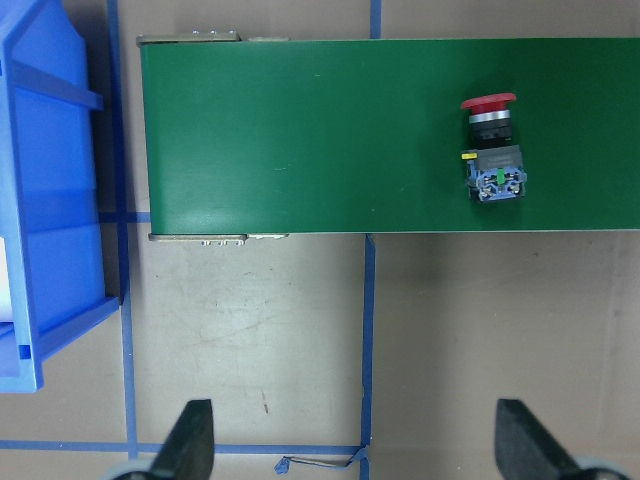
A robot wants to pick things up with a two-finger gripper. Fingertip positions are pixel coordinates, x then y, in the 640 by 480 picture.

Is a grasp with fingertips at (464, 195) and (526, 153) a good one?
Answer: Yes

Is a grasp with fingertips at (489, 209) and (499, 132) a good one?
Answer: No

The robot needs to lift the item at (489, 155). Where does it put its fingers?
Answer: [[450, 176], [532, 152]]

